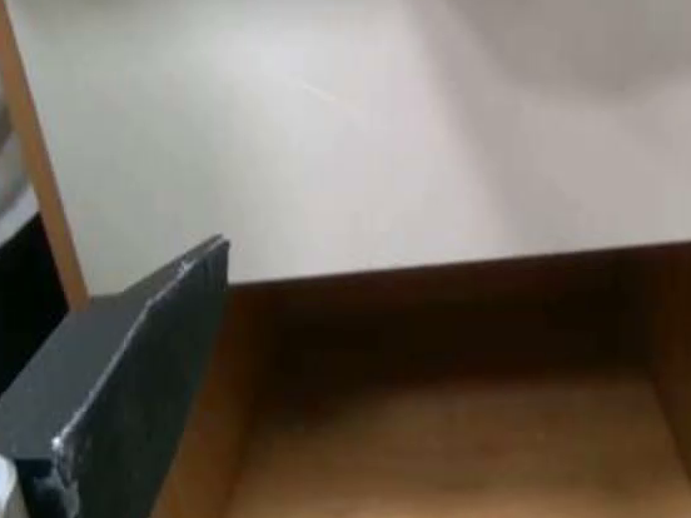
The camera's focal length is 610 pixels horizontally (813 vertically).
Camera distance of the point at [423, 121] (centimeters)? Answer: 27.5 centimeters
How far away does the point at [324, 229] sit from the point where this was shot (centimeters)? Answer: 30.1 centimeters
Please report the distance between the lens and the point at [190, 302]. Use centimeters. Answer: 11.1 centimeters
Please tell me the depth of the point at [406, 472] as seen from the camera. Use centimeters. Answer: 50.4 centimeters
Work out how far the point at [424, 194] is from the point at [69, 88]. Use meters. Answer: 0.164 meters
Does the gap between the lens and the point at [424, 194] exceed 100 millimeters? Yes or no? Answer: Yes
